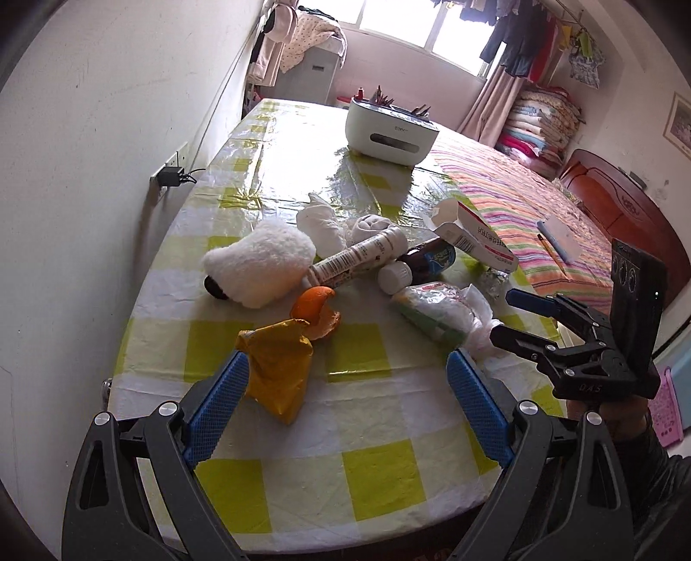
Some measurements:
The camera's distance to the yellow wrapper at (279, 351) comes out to 6.6 in.
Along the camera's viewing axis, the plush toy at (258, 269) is 7.9 in out.
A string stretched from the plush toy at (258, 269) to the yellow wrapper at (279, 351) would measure 2.7 in.
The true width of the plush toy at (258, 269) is 2.3 in.
